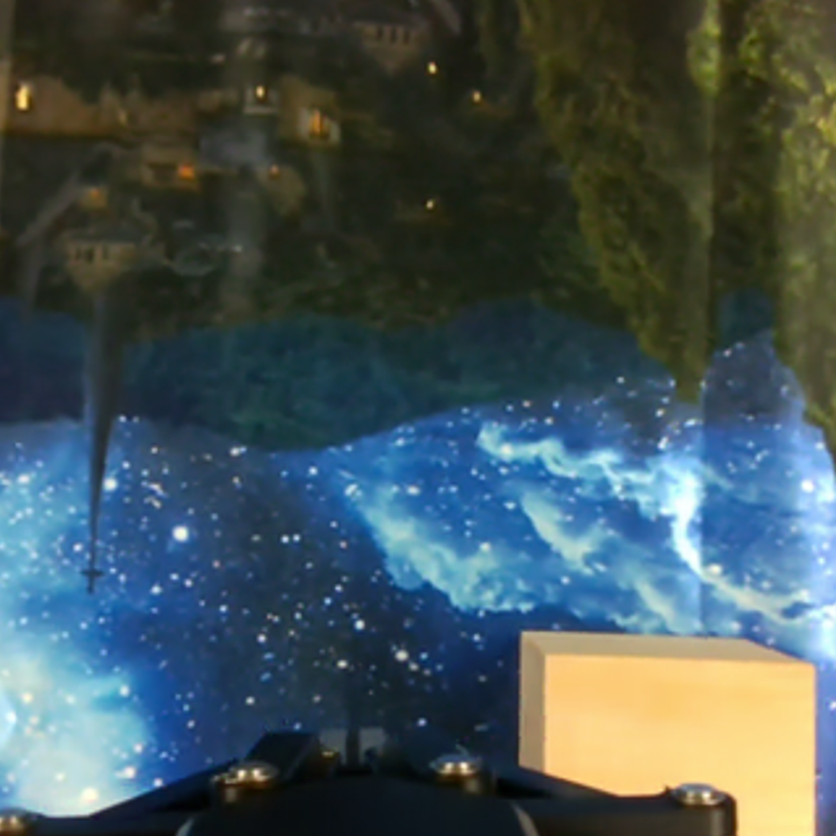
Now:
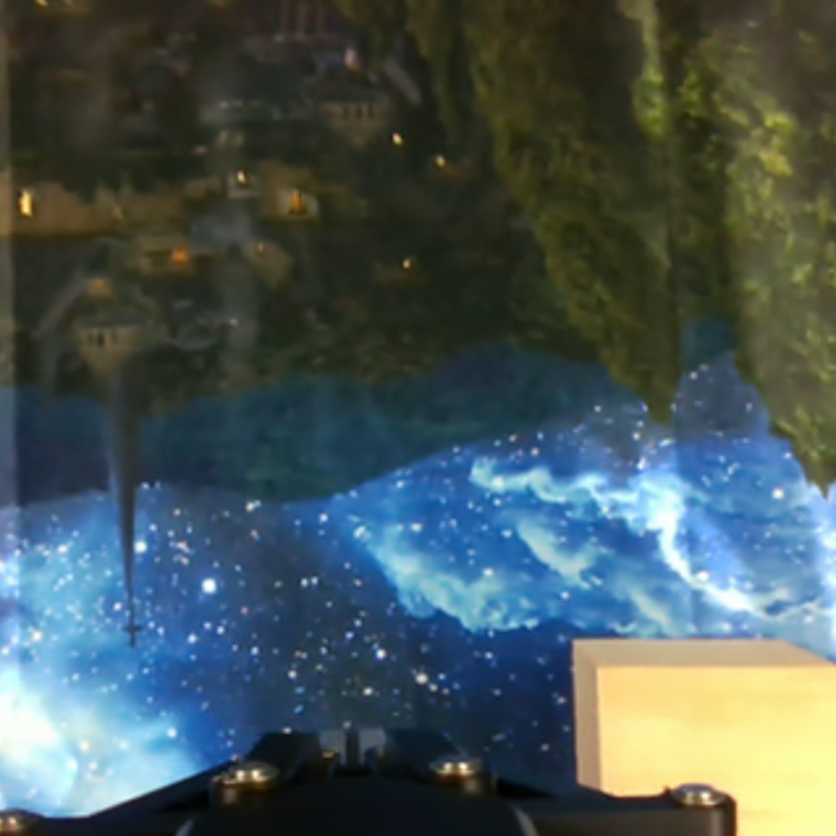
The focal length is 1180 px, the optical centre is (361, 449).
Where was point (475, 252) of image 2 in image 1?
[504, 199]
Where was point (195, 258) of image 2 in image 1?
[202, 175]
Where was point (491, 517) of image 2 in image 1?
[494, 487]
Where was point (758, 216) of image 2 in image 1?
[810, 187]
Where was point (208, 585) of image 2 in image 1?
[180, 533]
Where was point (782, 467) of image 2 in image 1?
[813, 459]
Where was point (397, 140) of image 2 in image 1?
[431, 69]
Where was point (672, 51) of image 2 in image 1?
[733, 3]
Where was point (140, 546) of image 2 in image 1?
[109, 484]
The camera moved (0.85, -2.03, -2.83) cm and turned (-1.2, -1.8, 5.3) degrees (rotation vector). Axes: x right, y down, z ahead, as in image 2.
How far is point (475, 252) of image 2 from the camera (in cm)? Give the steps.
Match in image 1: (504, 199)
Lens distortion: small
With the camera's turn undone = (504, 199) rotated by (1.2, 1.8, -5.3) degrees = (517, 158)
Disparity in y = 158 - 252 = -94 px
Pixels from centre = 158 - 449 = -291 px
Depth = (focal length * move down - pixels from centre * move ahead) / disparity = (1180 * (-2.03) - (-291) * (-2.83)) / (-94) = (-2395.4 - 823.53) / (-94) = -3218.93 / (-94) = 34.2 cm
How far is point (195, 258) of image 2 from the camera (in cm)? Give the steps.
Match in image 1: (202, 175)
Lens distortion: small
With the camera's turn undone = (202, 175) rotated by (1.2, 1.8, -5.3) degrees = (213, 164)
Disparity in y = 164 - 258 = -94 px
Pixels from centre = 164 - 449 = -285 px
Depth = (focal length * move down - pixels from centre * move ahead) / disparity = (1180 * (-2.03) - (-285) * (-2.83)) / (-94) = (-2395.4 - 806.55) / (-94) = -3201.95 / (-94) = 34.1 cm
